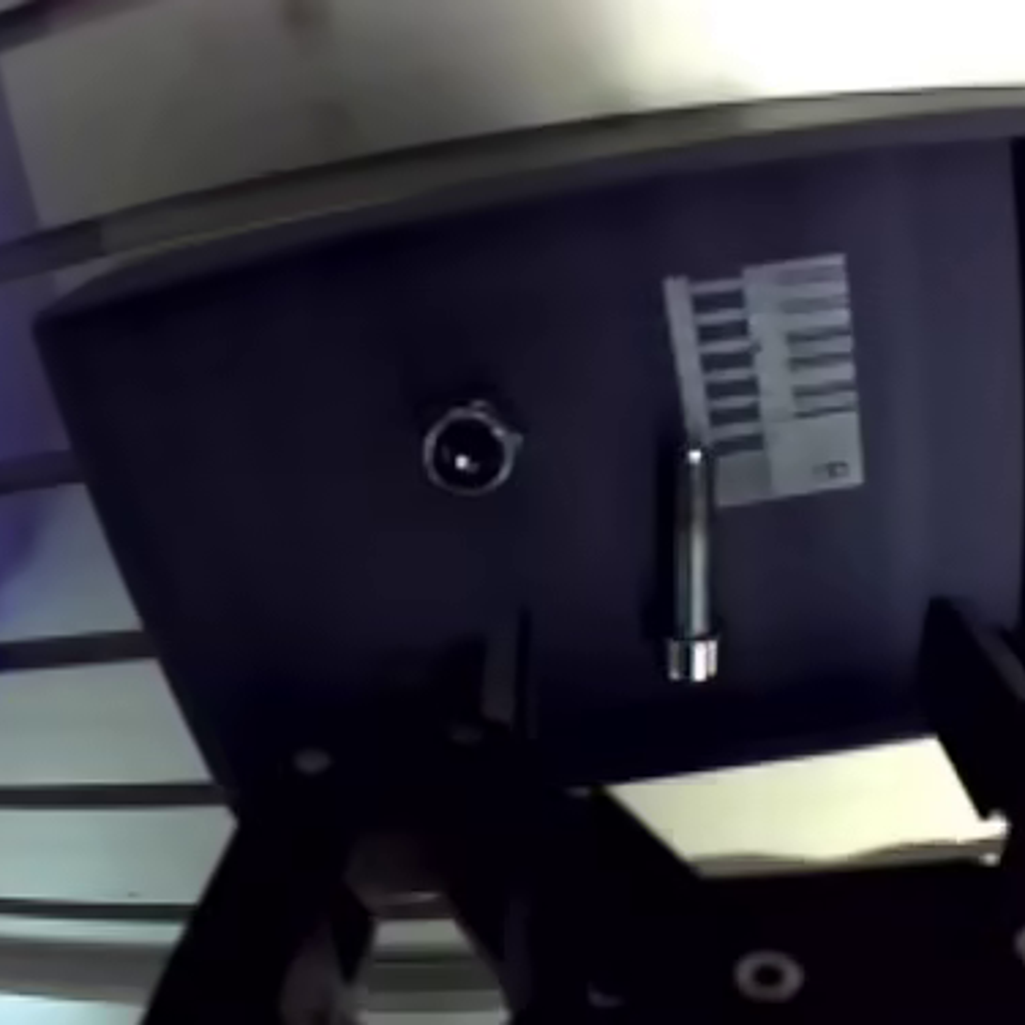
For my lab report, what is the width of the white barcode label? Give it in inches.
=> 1.4 inches
